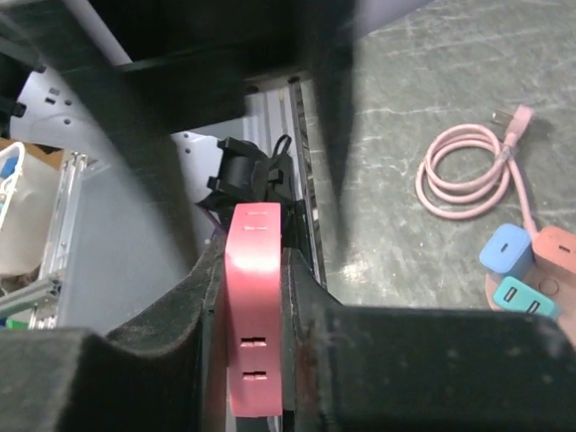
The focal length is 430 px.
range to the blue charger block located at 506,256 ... 35 centimeters.
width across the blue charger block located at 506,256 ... 4 centimeters.
